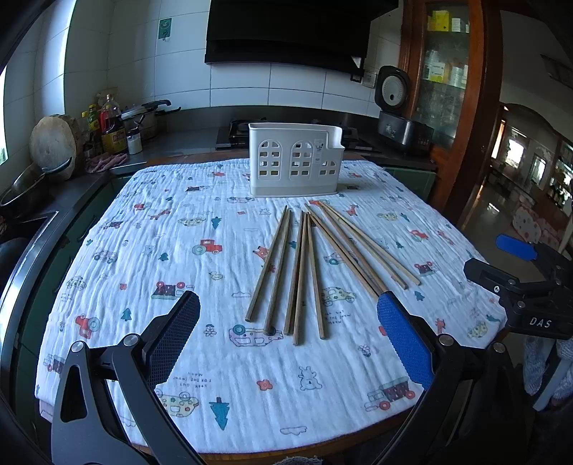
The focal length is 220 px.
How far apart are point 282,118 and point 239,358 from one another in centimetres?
122.3

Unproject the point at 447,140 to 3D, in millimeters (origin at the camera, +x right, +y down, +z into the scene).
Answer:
(896, -515, 932)

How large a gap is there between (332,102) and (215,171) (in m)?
0.99

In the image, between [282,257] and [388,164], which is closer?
[282,257]

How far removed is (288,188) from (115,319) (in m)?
0.38

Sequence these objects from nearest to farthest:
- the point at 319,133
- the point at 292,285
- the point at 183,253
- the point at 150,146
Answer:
the point at 292,285 < the point at 183,253 < the point at 319,133 < the point at 150,146

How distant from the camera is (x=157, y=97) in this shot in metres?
0.89

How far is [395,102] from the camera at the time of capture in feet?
3.49

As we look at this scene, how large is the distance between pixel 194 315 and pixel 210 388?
0.12 m

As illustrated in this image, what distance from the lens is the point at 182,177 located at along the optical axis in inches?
19.76

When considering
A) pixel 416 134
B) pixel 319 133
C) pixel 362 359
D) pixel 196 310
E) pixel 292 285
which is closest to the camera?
pixel 196 310

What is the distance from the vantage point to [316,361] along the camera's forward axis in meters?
0.19

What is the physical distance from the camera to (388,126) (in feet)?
3.29

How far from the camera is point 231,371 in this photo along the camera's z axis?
0.568ft

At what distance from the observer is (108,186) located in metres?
0.61

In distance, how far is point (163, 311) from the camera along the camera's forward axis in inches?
8.41

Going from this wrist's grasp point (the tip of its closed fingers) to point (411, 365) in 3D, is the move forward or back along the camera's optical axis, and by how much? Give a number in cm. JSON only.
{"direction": "back", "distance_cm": 6.4}

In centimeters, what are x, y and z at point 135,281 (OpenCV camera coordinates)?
(-20.4, 6.7, 23.8)

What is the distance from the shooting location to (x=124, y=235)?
30.6 centimetres

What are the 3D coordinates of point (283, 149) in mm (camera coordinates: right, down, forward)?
(-11, -150, 388)

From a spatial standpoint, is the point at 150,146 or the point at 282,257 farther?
the point at 150,146

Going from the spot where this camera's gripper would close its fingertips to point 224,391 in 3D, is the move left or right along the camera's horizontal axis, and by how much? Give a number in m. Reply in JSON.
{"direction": "left", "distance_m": 0.058}

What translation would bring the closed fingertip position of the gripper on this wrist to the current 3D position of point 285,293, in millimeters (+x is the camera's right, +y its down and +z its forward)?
(-4, 39, 127)

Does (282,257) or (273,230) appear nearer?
(282,257)

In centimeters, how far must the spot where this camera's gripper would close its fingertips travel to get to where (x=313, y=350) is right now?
11.3

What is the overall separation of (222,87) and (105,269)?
3.645 feet

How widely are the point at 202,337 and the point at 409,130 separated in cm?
117.5
